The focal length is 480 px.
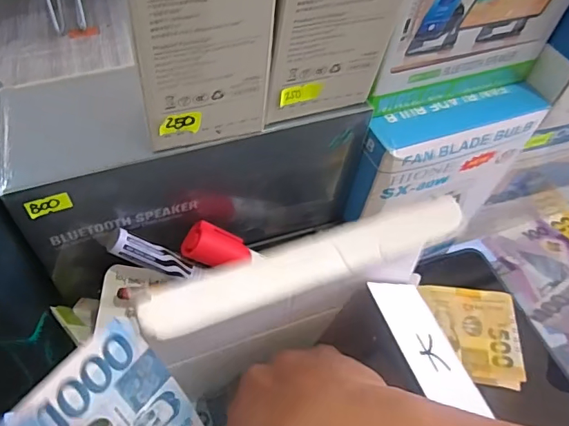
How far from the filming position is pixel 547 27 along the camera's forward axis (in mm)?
283

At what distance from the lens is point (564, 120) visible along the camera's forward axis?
331mm

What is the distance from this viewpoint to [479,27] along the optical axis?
261 millimetres

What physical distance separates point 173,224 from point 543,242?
34.0 cm

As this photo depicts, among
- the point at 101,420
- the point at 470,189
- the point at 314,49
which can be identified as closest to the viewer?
the point at 101,420

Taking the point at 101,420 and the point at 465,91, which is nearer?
the point at 101,420

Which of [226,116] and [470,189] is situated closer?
[226,116]

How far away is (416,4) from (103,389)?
0.222 metres

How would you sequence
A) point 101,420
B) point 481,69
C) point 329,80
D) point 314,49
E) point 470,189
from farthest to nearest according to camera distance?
point 470,189 > point 481,69 > point 329,80 > point 314,49 > point 101,420

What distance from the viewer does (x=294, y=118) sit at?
25.7 cm

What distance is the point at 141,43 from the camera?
0.596 feet

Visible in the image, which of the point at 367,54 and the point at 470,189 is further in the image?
the point at 470,189

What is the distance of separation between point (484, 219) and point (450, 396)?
247 millimetres

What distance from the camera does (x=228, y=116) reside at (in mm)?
234

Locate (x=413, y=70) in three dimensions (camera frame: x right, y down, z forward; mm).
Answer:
(70, -79, 268)

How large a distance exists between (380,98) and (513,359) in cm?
21.4

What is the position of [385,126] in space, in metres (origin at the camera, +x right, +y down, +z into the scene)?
(0.058, -0.052, 0.289)

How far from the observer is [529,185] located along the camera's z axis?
413 mm

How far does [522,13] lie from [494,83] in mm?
53

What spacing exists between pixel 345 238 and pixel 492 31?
140 mm

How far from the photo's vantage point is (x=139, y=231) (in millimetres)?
284

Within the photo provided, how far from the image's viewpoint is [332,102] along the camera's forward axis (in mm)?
260

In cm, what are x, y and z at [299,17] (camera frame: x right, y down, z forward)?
(0.6, -8.4, 20.1)
